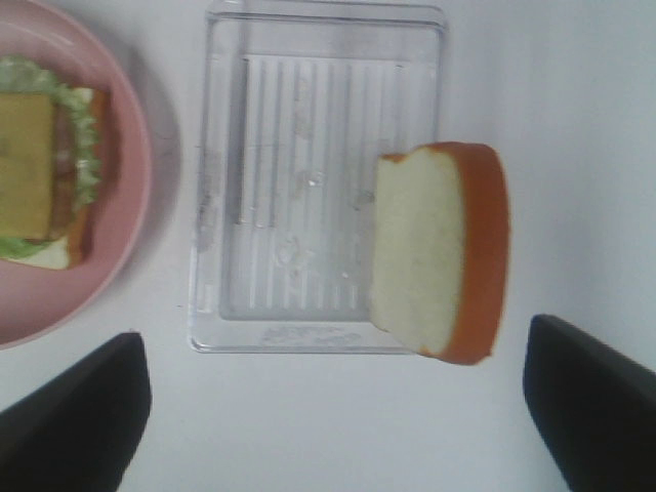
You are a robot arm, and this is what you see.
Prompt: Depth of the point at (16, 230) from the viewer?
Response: 290 mm

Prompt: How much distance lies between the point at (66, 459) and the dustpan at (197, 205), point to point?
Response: This photo doesn't show any dustpan.

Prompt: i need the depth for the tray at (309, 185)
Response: 328 mm

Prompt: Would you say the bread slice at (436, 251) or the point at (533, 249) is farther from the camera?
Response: The point at (533, 249)

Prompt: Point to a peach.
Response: I'd need a view that shows the peach, and this one doesn't.

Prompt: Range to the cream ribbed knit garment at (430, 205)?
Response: There isn't a cream ribbed knit garment in this view.

